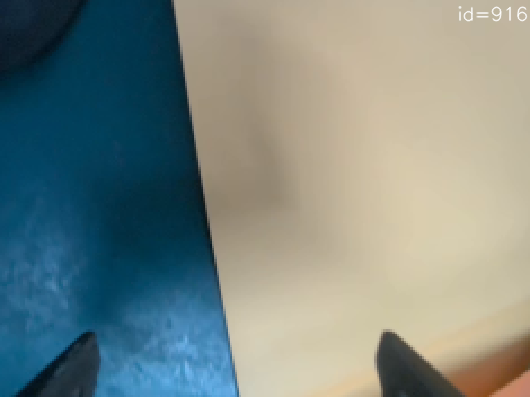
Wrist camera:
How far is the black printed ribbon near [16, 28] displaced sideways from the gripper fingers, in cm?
Left by 7.7 centimeters
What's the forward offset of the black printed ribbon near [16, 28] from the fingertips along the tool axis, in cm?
5.7 centimeters
